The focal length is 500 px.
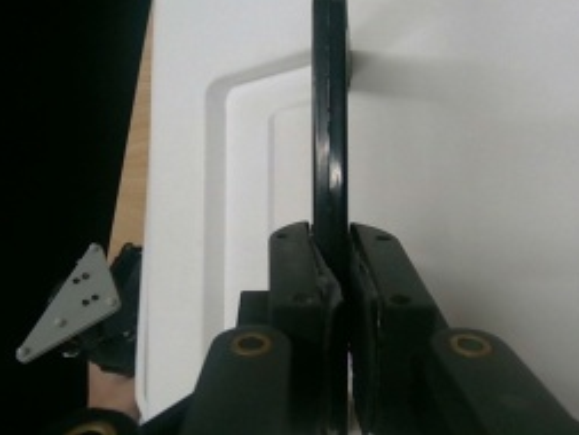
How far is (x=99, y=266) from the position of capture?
1.159 feet

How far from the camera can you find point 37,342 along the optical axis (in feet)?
1.05

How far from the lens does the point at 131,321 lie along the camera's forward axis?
34.1cm

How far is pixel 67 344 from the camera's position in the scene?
335 mm

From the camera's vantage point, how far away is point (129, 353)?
0.34 meters
